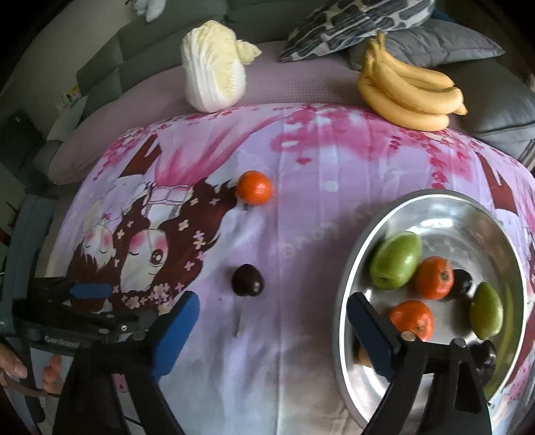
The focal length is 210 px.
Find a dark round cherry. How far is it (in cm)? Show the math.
Position in the image: (247, 284)
Endpoints: (247, 263), (247, 296)
Span in pixels = 296 - 263 = 33 px
Real span ≈ 2.8 cm
Depth = focal length × real span / span in pixels = 210 × 2.8 / 33 = 17.8 cm
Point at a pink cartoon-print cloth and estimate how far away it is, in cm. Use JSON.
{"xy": [301, 234], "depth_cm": 18.8}
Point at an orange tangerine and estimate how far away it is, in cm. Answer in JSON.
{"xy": [255, 191], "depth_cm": 19.3}
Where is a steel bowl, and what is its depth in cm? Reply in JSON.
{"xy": [435, 201], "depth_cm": 14.7}
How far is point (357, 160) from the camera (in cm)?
21.0
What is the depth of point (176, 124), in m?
0.326
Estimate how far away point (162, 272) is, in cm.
20.1
